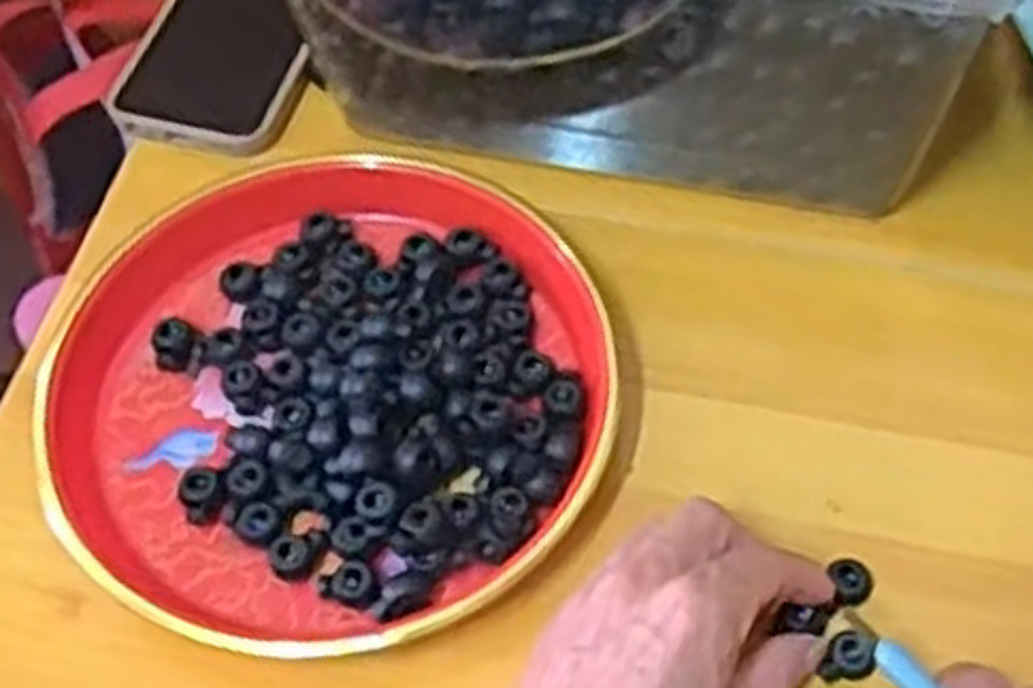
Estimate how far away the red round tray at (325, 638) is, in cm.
55.8
